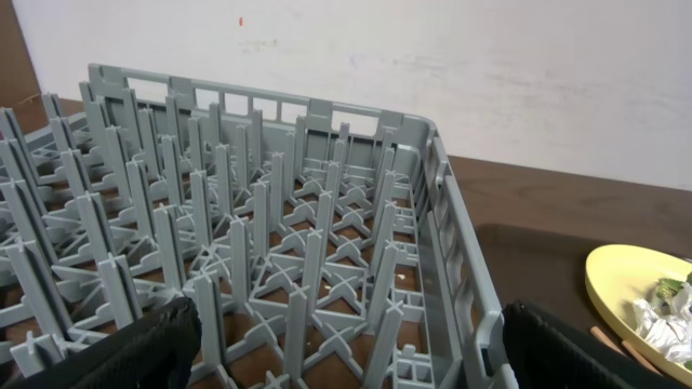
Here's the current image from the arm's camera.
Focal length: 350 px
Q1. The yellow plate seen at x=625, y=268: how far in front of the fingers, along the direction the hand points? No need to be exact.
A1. Approx. 24 cm.

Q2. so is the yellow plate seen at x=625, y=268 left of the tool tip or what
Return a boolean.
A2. False

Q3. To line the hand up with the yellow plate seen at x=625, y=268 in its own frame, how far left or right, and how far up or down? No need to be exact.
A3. Right: 31 cm, down: 17 cm.

